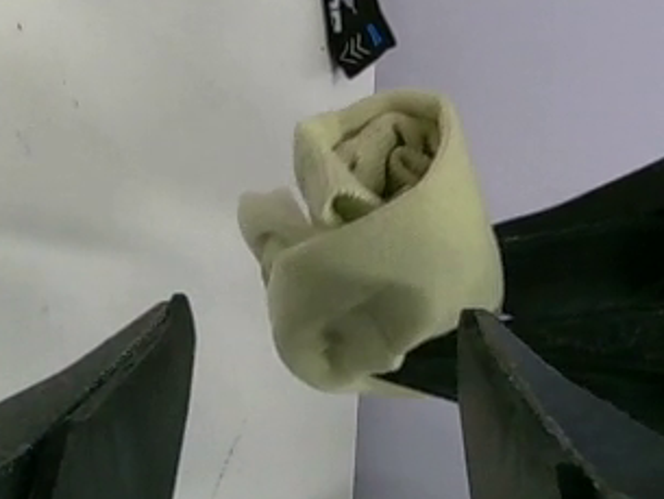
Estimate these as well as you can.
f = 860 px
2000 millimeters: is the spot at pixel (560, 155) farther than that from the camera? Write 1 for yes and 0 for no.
0
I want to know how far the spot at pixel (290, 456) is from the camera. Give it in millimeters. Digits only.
559
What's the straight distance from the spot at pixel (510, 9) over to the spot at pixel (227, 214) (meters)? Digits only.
0.379
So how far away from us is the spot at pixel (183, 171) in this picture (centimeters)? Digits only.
41.2
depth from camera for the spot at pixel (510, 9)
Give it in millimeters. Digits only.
717
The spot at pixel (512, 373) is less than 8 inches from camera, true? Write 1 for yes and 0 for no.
1
